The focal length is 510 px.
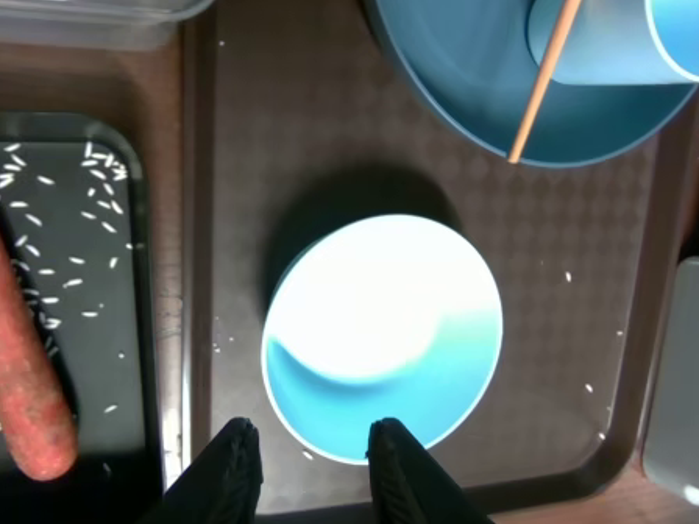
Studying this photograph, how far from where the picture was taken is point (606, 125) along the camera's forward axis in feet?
0.88

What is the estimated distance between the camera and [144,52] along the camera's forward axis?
0.22 m

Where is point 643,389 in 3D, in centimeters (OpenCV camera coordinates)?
(19.2, 8.4, 34.6)

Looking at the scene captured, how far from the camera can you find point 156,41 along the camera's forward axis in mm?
220

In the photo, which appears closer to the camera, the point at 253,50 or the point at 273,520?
the point at 253,50

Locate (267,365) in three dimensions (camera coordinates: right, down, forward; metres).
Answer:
(-0.036, 0.045, 0.218)

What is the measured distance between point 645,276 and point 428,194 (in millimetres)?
167

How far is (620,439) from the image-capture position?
355mm

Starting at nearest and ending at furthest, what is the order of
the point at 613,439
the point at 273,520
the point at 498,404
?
the point at 273,520 → the point at 498,404 → the point at 613,439

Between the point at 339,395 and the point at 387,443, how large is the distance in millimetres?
193

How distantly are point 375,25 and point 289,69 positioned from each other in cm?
4.4

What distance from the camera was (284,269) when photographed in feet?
0.85

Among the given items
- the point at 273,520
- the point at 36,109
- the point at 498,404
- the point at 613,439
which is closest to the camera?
the point at 36,109

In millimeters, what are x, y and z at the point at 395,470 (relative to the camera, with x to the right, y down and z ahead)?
(7, 31, 75)

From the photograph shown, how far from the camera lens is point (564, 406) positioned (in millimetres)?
342

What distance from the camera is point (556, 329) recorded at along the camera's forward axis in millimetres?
328

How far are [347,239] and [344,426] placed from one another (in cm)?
9.4

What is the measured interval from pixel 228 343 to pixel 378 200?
0.11 meters

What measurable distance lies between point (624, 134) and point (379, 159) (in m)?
0.12

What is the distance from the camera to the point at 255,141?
0.24 metres

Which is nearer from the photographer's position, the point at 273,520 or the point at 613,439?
the point at 273,520

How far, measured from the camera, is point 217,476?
0.07m
